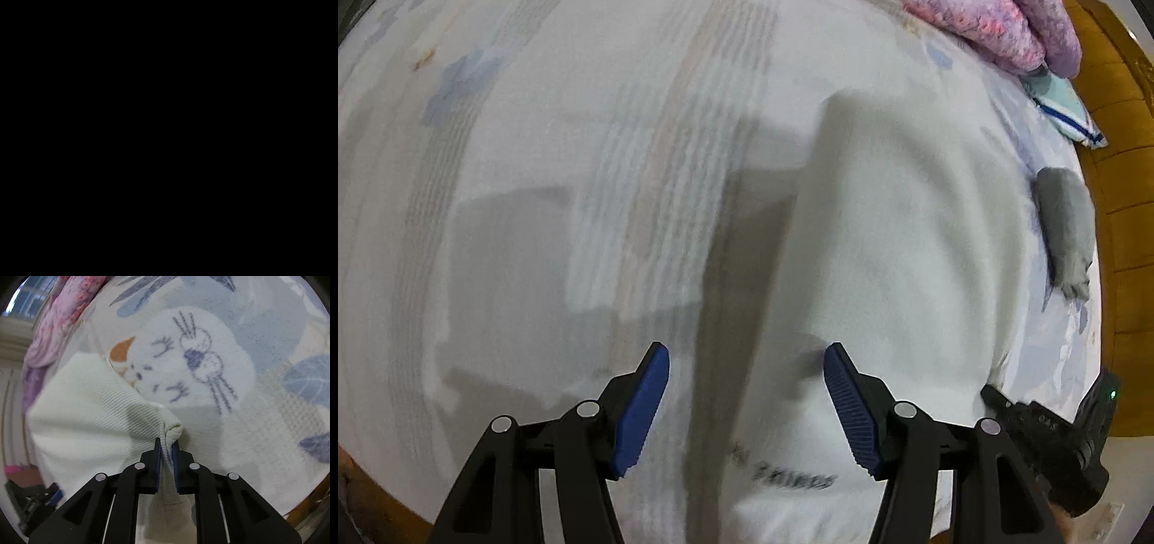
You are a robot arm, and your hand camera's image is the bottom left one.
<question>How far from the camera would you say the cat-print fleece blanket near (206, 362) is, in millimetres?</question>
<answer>108 mm</answer>
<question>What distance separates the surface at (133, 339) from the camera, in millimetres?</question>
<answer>149 mm</answer>
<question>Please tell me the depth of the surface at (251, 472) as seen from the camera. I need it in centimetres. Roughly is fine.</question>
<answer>9 cm</answer>
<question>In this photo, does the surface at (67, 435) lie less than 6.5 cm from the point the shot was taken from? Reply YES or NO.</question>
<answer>NO</answer>
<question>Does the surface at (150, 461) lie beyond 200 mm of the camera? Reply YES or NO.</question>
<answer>NO</answer>
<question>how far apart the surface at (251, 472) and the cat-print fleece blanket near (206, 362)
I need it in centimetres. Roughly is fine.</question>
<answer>11 cm</answer>
